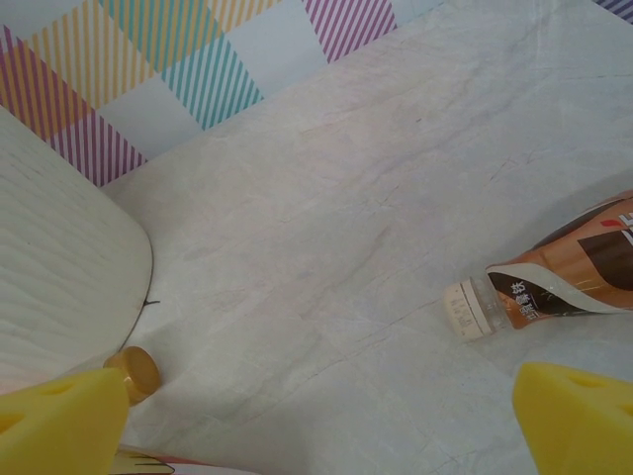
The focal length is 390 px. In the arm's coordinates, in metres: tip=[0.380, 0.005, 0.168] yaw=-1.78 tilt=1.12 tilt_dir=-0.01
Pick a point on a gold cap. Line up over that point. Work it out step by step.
Gold cap: pixel (134, 369)
Going straight down, the gripper lands at: (424, 457)
Gap right in the picture ≈ -0.190 m
Gap up in the picture ≈ 0.060 m
Picture right, in the arm's axes = (cos(yaw), sin(yaw)) = (cos(-1.78), sin(-1.78)) = (-0.208, -0.978)
Picture up, in the arm's axes = (-sin(yaw), cos(yaw)) = (0.978, -0.208)
Move = gap right × picture right + gap up × picture up = -0.190 × (-0.208, -0.978) + 0.060 × (0.978, -0.208) = (0.098, 0.173) m
New position = tip + move = (0.380, 0.005) + (0.098, 0.173) = (0.478, 0.178) m
Length of the move = √(0.098² + 0.173²) = 0.199 m
Lined up before the move (within 0.02 m)? 0.199 ≥ 0.02, so no
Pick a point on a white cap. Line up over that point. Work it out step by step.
White cap: pixel (470, 310)
Going straight down, the gripper lands at: (424, 457)
Gap right in the picture ≈ 0.041 m
Gap up in the picture ≈ 0.067 m
Picture right, in the arm's axes = (cos(yaw), sin(yaw)) = (cos(-1.78), sin(-1.78)) = (-0.208, -0.978)
Picture up, in the arm's axes = (-sin(yaw), cos(yaw)) = (0.978, -0.208)
Move = gap right × picture right + gap up × picture up = 0.041 × (-0.208, -0.978) + 0.067 × (0.978, -0.208) = (0.057, -0.054) m
New position = tip + move = (0.380, 0.005) + (0.057, -0.054) = (0.437, -0.049) m
Length of the move = √(0.057² + (-0.054)²) = 0.079 m
Lined up before the move (within 0.02 m)? 0.079 ≥ 0.02, so no
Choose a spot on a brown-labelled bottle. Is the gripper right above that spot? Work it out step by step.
Brown-labelled bottle: pixel (574, 268)
Going straight down, the gripper lands at: (424, 457)
Gap right in the picture ≈ 0.093 m
Gap up in the picture ≈ 0.073 m
Picture right, in the arm's axes = (cos(yaw), sin(yaw)) = (cos(-1.78), sin(-1.78)) = (-0.208, -0.978)
Picture up, in the arm's axes = (-sin(yaw), cos(yaw)) = (0.978, -0.208)
Move = gap right × picture right + gap up × picture up = 0.093 × (-0.208, -0.978) + 0.073 × (0.978, -0.208) = (0.052, -0.106) m
New position = tip + move = (0.380, 0.005) + (0.052, -0.106) = (0.432, -0.101) m
Length of the move = √(0.052² + (-0.106)²) = 0.118 m
Lined up (within 0.02 m)? 0.118 ≥ 0.02, so no
